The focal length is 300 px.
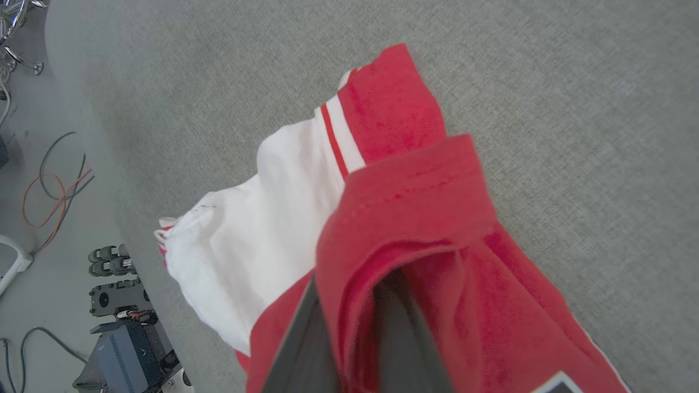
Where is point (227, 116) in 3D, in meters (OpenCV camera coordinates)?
(-0.082, -0.054, 0.198)

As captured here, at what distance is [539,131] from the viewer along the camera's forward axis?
13.5 cm

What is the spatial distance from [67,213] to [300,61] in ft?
3.502

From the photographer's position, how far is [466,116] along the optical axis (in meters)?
0.146

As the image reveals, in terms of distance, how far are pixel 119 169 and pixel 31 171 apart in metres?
1.124

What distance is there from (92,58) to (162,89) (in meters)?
0.122

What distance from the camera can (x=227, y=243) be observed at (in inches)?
5.94

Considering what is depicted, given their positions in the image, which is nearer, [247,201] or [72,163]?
[247,201]

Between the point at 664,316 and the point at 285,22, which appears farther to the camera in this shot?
the point at 285,22

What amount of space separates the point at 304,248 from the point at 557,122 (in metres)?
0.131

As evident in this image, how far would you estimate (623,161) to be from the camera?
12.4 centimetres

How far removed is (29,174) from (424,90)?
54.24 inches

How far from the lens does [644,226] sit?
0.119m

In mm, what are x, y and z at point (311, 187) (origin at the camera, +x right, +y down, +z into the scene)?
(-18, -4, 142)

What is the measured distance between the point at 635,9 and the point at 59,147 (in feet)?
4.318

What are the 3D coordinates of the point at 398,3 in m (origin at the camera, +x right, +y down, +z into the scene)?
(0.028, -0.110, 0.166)

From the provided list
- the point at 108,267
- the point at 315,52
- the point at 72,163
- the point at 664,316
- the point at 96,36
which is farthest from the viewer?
the point at 72,163

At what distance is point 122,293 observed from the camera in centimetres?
48.0

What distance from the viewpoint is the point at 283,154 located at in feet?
0.475

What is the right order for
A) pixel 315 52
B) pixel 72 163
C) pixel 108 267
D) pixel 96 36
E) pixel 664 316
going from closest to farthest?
1. pixel 664 316
2. pixel 315 52
3. pixel 96 36
4. pixel 108 267
5. pixel 72 163

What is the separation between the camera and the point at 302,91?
7.06 inches

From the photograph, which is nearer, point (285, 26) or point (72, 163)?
point (285, 26)

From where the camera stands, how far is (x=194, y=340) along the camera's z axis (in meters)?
0.200
